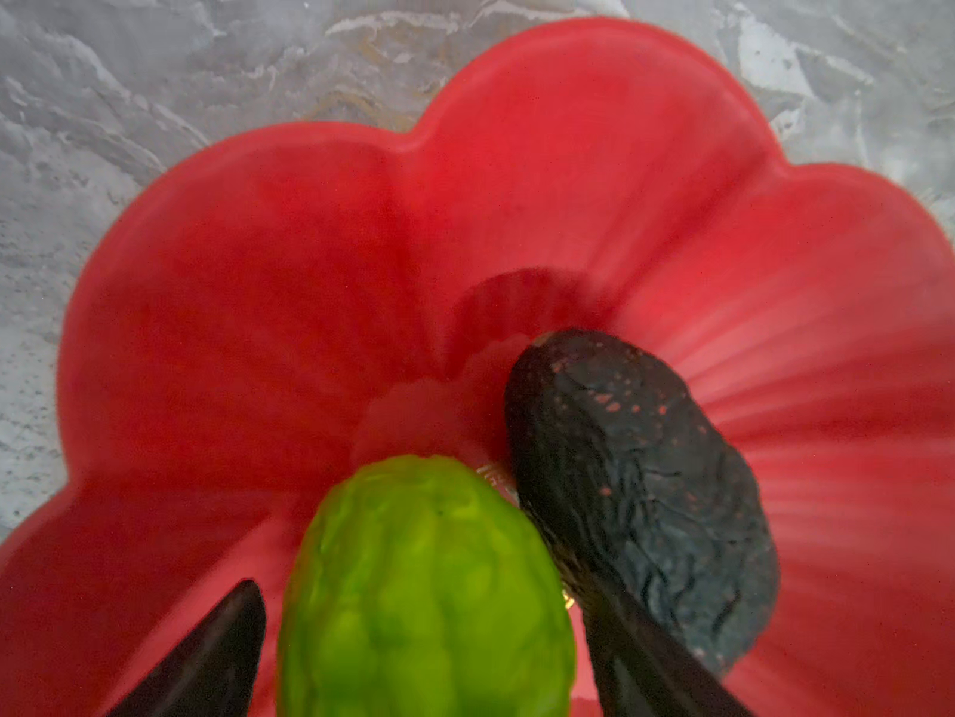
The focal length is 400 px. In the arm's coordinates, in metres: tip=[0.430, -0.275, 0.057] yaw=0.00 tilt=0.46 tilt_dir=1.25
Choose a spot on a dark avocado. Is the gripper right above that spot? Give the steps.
Dark avocado: at (639, 496)
Going straight down, the gripper lands at: (420, 601)
Error right in the picture ≈ 0.045 m
Error up in the picture ≈ 0.025 m
Picture right, in the arm's axes = (cos(yaw), sin(yaw)) = (cos(0.00), sin(0.00)) = (1.000, 0.000)
Picture up, in the arm's axes = (-sin(yaw), cos(yaw)) = (0.000, 1.000)
Move = error right × picture right + error up × picture up = 0.045 × (1.000, 0.000) + 0.025 × (0.000, 1.000) = (0.045, 0.025) m
New position = tip + move = (0.430, -0.275) + (0.045, 0.025) = (0.475, -0.250) m
Distance to move = √(0.045² + 0.025²) = 0.051 m
Lined up (within 0.02 m)? 0.051 ≥ 0.02, so no
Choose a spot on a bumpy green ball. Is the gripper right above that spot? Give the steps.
Bumpy green ball: at (428, 621)
Going straight down, the gripper lands at: (420, 601)
Error right in the picture ≈ -0.001 m
Error up in the picture ≈ 0.009 m, ignoring height (the point only appears below the landing spot because of the viewpoint)
Picture right, in the arm's axes = (cos(yaw), sin(yaw)) = (cos(0.00), sin(0.00)) = (1.000, 0.000)
Picture up, in the arm's axes = (-sin(yaw), cos(yaw)) = (0.000, 1.000)
Move = error right × picture right + error up × picture up = -0.001 × (1.000, 0.000) + 0.009 × (0.000, 1.000) = (-0.001, 0.009) m
New position = tip + move = (0.430, -0.275) + (-0.001, 0.009) = (0.429, -0.266) m
Distance to move = √((-0.001)² + 0.009²) = 0.009 m
Lined up (within 0.02 m)? 0.009 < 0.02, so yes
